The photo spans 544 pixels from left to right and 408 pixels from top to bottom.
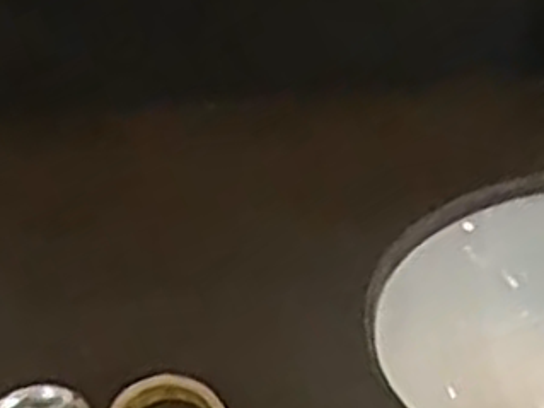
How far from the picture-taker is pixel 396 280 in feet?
3.195

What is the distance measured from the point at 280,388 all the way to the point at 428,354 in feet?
0.583

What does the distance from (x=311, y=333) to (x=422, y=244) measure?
0.463 feet

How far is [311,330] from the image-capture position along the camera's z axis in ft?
3.021

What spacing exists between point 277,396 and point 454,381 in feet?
0.694

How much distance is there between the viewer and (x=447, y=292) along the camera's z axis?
1011 millimetres

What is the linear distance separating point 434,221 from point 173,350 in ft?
0.818

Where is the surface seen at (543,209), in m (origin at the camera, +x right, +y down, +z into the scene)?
(0.259, 0.005, 1.083)

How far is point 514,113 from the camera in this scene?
108.9 cm

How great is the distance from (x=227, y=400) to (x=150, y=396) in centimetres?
6.0

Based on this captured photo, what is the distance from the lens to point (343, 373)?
2.867 feet

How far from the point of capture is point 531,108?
3.567 ft

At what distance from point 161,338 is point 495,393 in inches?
12.06

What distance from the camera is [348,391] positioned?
859 mm

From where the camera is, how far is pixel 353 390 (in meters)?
0.858

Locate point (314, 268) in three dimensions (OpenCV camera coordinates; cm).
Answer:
(4.0, 6.0, 106.0)

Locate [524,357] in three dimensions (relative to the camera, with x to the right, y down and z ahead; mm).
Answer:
(235, 143, 1057)

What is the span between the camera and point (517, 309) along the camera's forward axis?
1064 millimetres
